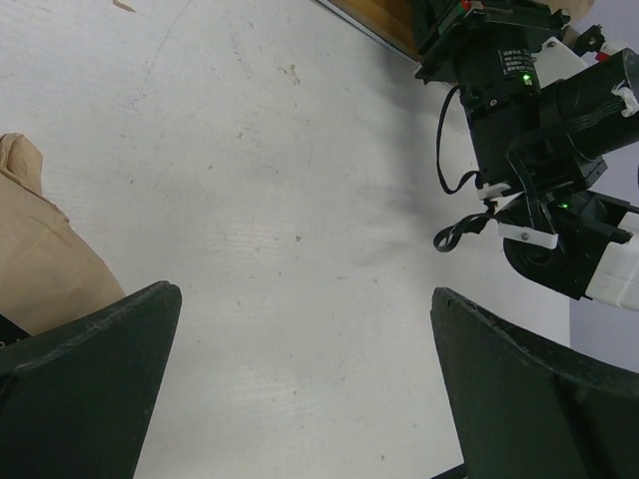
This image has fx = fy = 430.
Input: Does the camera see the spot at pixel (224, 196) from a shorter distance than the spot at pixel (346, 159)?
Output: yes
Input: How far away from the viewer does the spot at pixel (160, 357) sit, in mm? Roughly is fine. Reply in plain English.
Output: The spot at pixel (160, 357) sits about 132mm away.
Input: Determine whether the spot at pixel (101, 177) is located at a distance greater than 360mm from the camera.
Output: no
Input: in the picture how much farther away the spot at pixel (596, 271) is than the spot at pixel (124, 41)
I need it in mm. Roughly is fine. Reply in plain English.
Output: Roughly 41mm farther from the camera.
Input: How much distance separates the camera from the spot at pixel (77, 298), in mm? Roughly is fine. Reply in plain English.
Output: I'd say 147mm.
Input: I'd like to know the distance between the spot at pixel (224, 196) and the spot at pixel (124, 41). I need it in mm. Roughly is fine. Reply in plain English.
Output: Approximately 107mm.
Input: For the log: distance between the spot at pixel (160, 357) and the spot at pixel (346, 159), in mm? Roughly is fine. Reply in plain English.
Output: Around 270mm.
